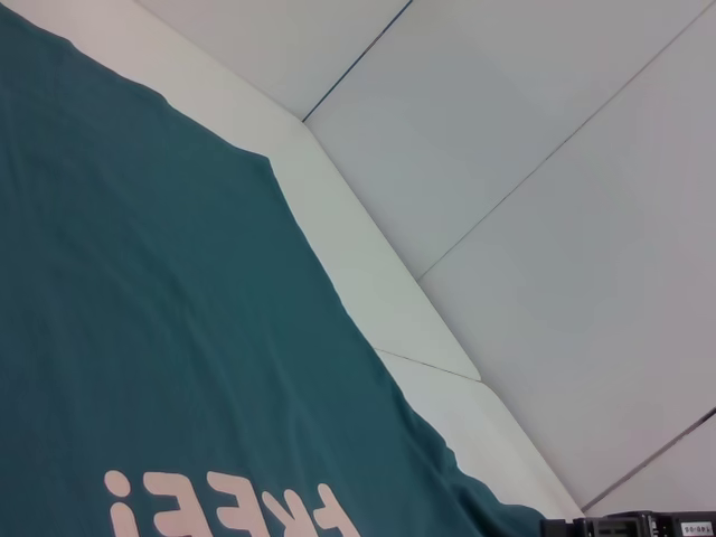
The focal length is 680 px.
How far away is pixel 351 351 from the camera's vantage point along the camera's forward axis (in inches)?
24.26

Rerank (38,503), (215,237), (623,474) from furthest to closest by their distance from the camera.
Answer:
(623,474), (215,237), (38,503)

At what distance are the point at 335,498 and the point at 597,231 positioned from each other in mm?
588

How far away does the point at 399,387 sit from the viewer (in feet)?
2.054

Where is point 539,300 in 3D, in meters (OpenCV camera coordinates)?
(0.250, 0.036, 0.904)

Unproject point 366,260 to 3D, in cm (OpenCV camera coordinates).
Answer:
(2.1, -1.7, 88.7)

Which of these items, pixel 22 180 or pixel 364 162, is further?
pixel 364 162

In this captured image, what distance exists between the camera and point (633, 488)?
0.802m

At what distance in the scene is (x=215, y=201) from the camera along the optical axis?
0.627 m

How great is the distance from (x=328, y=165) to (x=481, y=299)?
345 millimetres

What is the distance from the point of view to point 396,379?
66.1cm

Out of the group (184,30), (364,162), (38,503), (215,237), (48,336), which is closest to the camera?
(38,503)

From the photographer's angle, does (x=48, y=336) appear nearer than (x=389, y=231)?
Yes

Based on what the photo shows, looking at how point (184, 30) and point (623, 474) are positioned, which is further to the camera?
point (184, 30)

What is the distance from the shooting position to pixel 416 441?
1.882ft

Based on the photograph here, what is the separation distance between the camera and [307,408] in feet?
1.579

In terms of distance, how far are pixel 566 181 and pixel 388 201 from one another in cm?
27.8

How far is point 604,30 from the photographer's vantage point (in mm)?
915

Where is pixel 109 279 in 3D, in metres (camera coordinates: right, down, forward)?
(-0.145, 0.004, 0.413)

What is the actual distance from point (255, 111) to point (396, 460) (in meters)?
0.627

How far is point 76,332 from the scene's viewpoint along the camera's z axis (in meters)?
0.357

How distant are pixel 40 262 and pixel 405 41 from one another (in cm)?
85.9

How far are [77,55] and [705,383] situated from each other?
741mm
